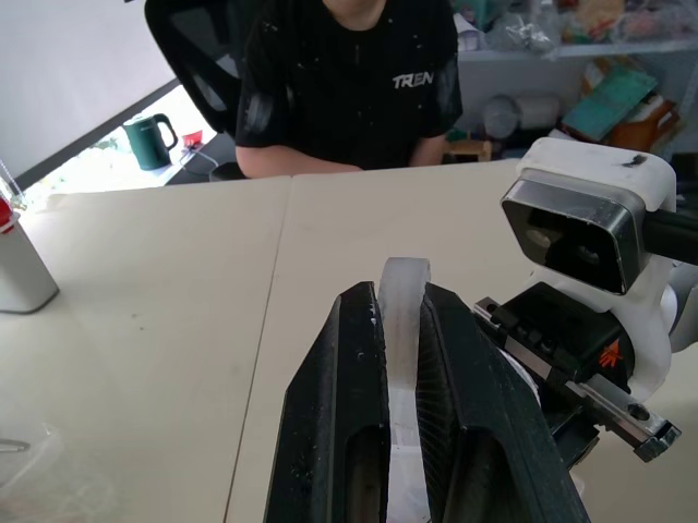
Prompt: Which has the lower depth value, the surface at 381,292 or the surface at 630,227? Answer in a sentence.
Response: Depth-wise, of the surface at 381,292 and the surface at 630,227, the nearer is the surface at 381,292.

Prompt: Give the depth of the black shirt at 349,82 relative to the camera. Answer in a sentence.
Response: The black shirt at 349,82 appears at a camera distance of 79.5 cm.

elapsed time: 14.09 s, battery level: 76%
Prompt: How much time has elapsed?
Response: 14.09 s

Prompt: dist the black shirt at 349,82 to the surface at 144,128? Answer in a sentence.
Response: The distance of the black shirt at 349,82 from the surface at 144,128 is about 87.7 cm.

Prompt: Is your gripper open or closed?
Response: Your gripper is closed, with its jaws together around a whitish strip.

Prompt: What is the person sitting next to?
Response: The person is sitting next to the pale table, on its far side.

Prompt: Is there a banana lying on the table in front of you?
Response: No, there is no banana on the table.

